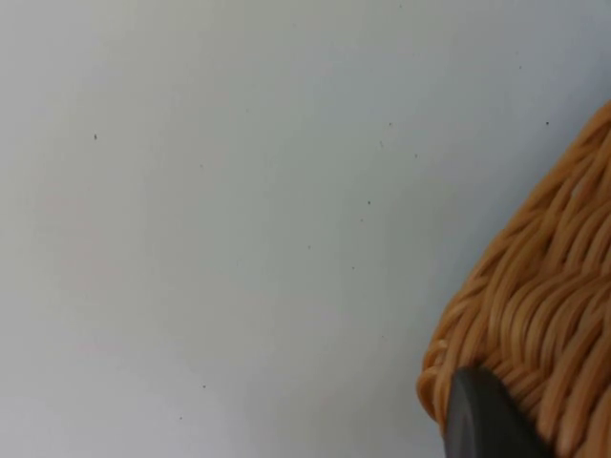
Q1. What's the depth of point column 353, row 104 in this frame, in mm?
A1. 237 millimeters

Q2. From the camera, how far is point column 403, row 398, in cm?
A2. 26.3 centimeters

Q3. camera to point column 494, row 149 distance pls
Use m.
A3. 0.281 meters

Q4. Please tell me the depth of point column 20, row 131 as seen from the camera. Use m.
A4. 0.174 meters

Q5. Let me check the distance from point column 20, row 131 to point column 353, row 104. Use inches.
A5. 4.8 inches

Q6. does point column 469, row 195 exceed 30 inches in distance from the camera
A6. no

